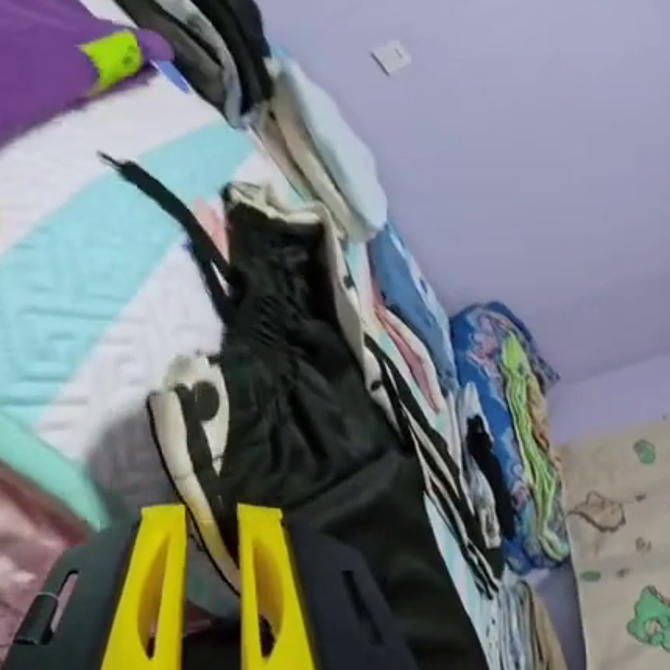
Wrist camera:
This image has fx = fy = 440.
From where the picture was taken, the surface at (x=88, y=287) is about 0.8ft away.
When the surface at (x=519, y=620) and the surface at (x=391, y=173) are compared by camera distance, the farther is the surface at (x=391, y=173).
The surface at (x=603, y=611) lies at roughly 4.3ft from the camera.
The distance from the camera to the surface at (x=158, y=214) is 1.1ft.
